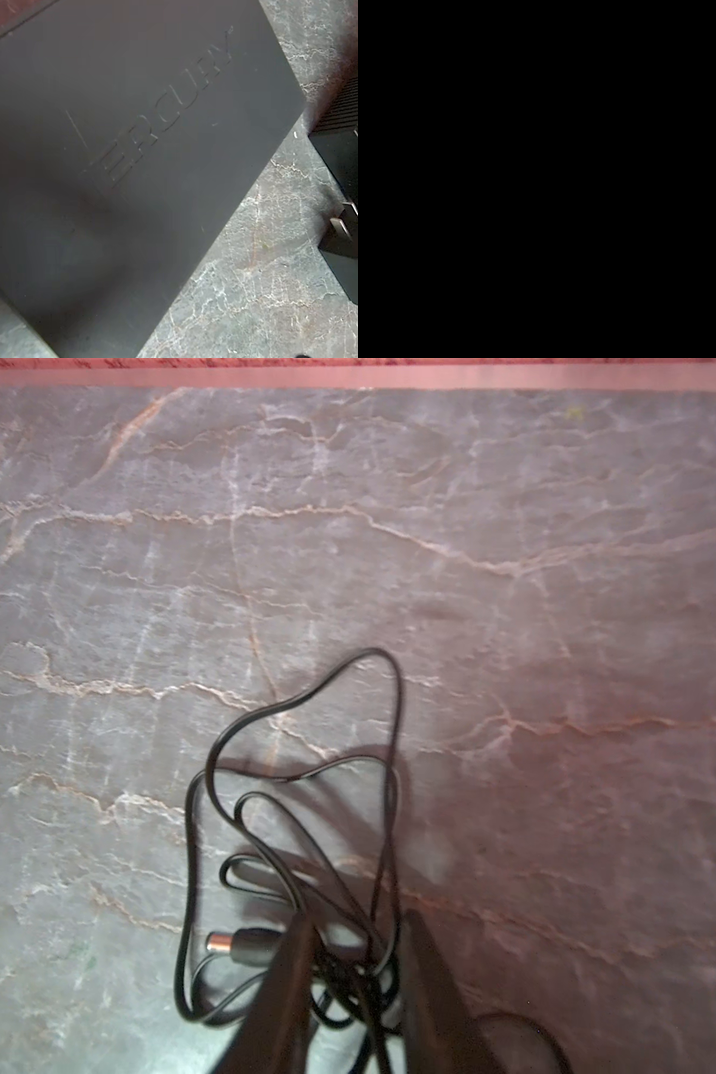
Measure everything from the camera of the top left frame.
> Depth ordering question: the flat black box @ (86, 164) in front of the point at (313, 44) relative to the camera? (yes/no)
yes
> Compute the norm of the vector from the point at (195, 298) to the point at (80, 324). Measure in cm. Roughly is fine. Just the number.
8
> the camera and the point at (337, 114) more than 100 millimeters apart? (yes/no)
yes
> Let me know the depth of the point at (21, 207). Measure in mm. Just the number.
98
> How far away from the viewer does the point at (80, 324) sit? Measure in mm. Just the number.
108
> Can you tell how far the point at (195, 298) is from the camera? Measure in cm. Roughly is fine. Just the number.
17
